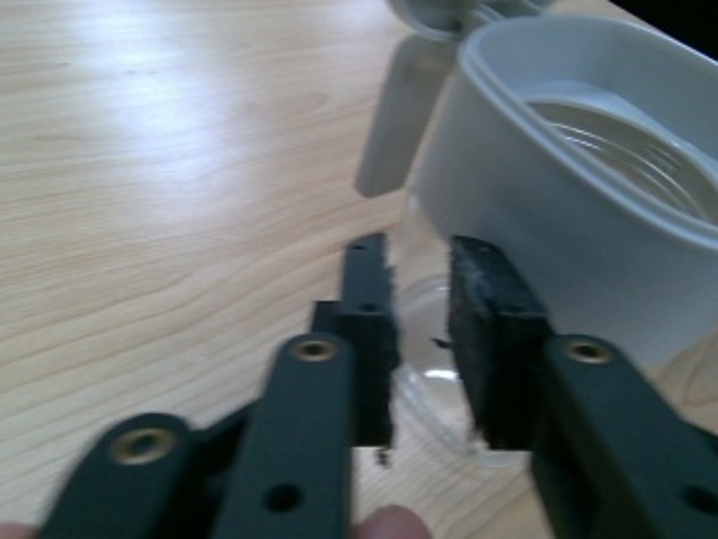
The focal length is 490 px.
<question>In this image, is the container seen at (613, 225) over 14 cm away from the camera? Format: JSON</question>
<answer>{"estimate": false}</answer>
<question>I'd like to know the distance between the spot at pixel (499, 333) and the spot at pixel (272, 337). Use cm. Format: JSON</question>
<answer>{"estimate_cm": 10.4}</answer>
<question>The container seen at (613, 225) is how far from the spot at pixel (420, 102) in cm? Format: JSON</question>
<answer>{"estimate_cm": 9.5}</answer>
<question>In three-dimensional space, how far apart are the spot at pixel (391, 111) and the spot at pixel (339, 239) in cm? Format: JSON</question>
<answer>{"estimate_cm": 6.0}</answer>
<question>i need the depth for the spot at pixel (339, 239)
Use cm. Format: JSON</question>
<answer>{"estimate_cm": 20.2}</answer>
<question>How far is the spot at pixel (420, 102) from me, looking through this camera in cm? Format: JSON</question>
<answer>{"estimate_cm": 15.8}</answer>
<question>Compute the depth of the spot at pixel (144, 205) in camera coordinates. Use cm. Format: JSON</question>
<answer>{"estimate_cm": 19.4}</answer>
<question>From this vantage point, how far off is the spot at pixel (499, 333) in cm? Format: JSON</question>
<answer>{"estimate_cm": 7.7}</answer>
